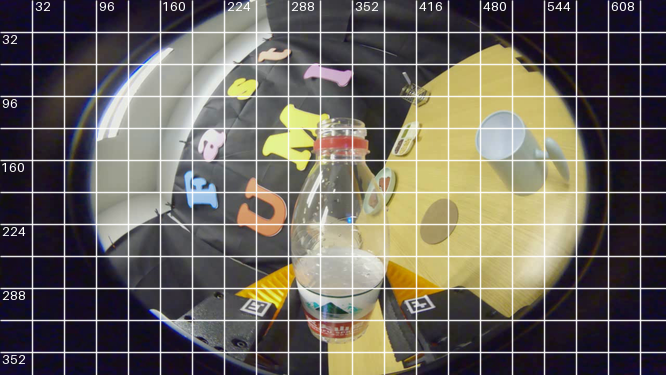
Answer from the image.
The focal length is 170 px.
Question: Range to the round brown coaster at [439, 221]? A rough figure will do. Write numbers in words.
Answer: Twenty-seven centimetres

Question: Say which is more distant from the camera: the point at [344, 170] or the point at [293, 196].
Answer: The point at [293, 196]

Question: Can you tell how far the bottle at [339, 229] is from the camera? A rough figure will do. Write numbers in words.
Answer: Nine centimetres

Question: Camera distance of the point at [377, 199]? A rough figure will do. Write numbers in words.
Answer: Nine centimetres

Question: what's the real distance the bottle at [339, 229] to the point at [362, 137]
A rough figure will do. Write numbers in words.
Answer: Six centimetres

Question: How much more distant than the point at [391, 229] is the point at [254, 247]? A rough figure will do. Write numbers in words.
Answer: Forty-eight centimetres

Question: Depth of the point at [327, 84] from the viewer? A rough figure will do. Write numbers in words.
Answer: Seventy-seven centimetres

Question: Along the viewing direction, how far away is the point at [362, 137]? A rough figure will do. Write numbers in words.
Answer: Nine centimetres

